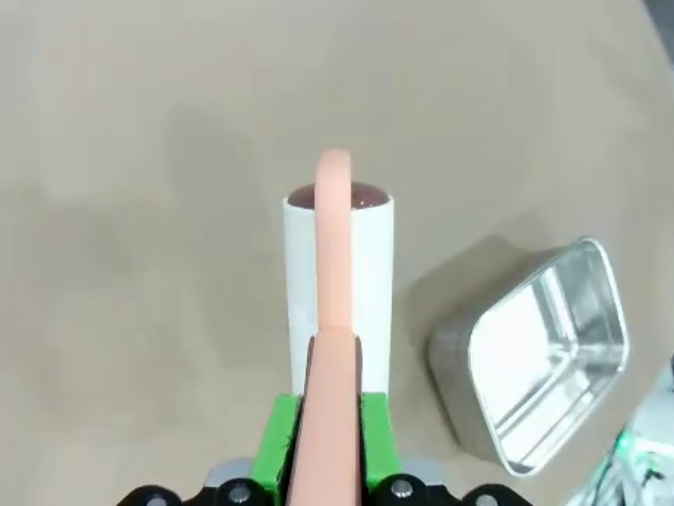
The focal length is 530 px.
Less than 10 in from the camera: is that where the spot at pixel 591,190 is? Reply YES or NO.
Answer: NO
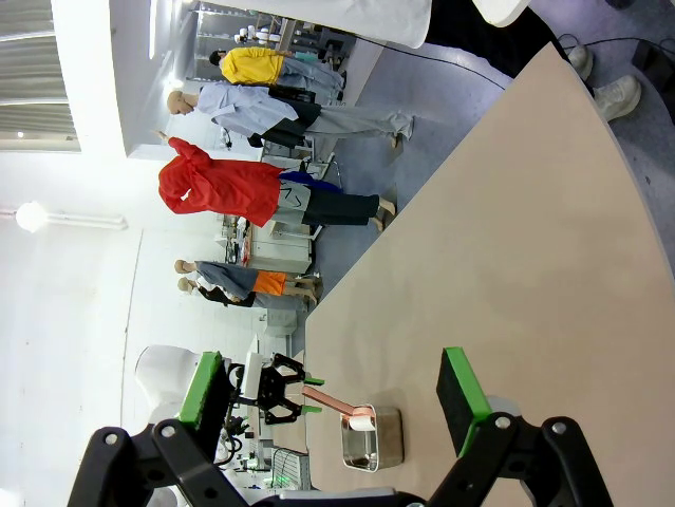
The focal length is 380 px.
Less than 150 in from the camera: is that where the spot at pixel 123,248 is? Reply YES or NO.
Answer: NO
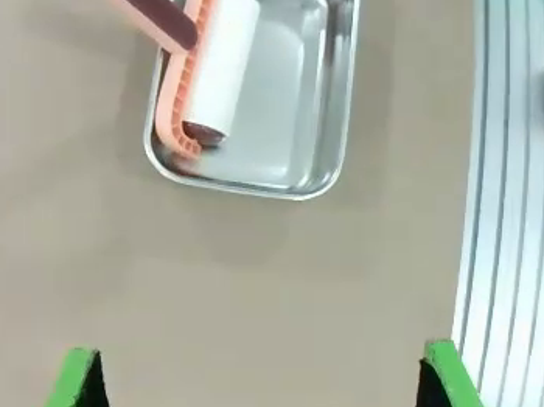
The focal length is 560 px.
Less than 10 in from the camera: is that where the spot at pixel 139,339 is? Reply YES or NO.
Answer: NO
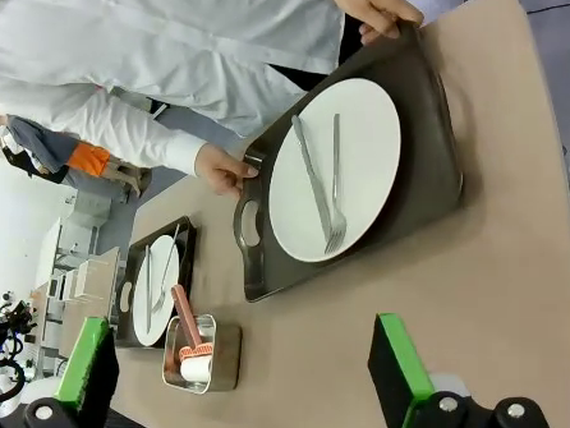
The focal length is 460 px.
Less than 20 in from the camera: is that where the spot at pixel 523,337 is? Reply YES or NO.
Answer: YES
